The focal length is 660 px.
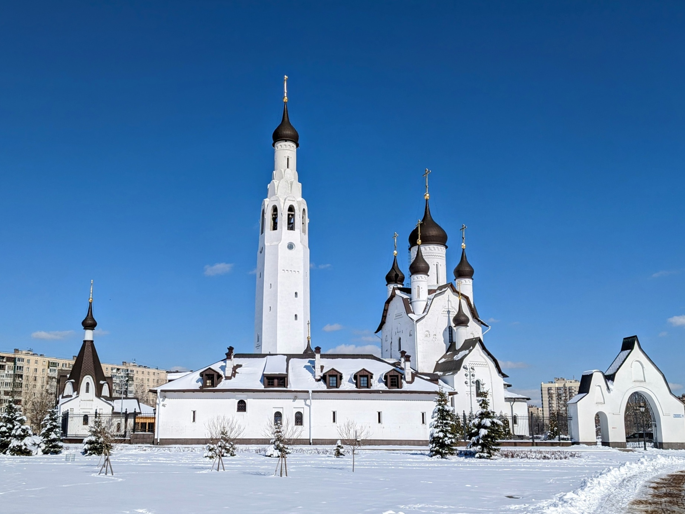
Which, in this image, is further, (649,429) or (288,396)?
(649,429)

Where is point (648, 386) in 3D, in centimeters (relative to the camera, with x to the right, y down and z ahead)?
(1647, 697, 3572)

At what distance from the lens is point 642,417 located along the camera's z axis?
3697 centimetres

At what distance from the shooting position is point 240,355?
128 ft

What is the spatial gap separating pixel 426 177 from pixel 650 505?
152ft

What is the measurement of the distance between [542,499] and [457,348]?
33.9m

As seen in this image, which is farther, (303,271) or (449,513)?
(303,271)

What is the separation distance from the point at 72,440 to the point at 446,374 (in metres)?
23.7

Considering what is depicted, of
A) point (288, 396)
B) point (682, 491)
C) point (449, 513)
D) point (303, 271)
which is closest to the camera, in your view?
point (449, 513)

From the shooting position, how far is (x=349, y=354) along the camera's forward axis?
40253 mm

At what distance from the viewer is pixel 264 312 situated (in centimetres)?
5103

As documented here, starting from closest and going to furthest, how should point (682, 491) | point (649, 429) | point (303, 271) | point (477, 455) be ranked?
point (682, 491), point (477, 455), point (649, 429), point (303, 271)

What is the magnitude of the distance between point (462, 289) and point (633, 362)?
2121cm

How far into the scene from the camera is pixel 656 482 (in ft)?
58.1

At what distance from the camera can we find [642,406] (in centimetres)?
3650

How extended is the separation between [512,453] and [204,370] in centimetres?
1635

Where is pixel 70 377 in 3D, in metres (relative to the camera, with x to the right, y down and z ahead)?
(-19.43, 8.59, 47.20)

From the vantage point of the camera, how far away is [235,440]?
33.5 meters

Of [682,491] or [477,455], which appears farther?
[477,455]

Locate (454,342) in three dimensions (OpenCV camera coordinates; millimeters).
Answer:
(8263, 6328, 48987)

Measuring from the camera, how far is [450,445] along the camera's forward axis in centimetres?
2599

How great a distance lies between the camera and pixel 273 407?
34.9 meters

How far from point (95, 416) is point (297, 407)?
399 inches
